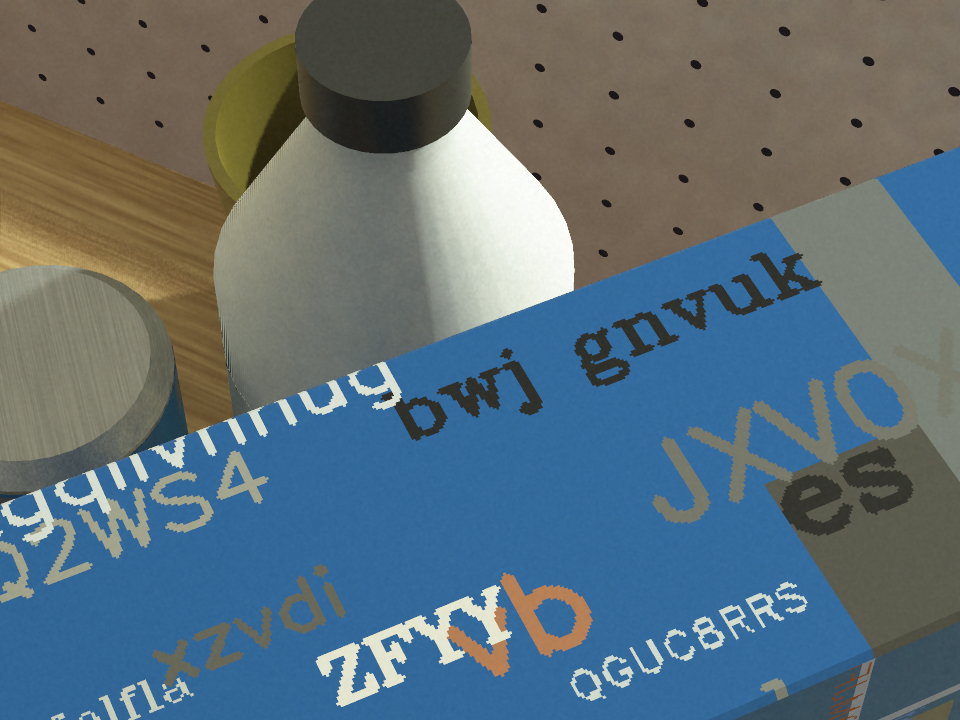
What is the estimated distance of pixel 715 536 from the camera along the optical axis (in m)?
0.250

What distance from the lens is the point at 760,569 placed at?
0.247 m

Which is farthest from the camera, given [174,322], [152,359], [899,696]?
[174,322]

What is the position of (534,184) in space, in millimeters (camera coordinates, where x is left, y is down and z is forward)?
(-10, -33, 433)

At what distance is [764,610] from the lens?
0.244 meters

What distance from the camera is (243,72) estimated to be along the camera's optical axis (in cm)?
54.4

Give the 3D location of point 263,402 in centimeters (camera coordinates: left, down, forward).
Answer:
(4.1, 0.8, 43.1)

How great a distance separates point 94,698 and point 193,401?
0.351 meters

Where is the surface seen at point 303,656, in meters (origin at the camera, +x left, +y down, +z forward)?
(0.019, 0.031, 0.241)

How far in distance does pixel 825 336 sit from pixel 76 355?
0.650 feet

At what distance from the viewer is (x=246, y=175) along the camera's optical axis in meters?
0.559

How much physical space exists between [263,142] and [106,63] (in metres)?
0.335

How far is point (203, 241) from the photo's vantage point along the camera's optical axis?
0.618 m

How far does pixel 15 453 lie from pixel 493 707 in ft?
0.647

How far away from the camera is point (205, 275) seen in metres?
0.611

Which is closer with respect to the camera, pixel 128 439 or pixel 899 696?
pixel 899 696

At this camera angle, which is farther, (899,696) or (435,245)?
(435,245)

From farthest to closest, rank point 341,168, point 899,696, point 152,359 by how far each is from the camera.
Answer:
point 152,359 > point 341,168 > point 899,696

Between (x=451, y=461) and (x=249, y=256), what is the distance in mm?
172

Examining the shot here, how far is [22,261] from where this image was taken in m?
0.614

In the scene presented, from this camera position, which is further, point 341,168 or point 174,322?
point 174,322

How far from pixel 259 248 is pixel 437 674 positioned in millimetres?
189

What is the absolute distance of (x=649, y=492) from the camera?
0.253 meters
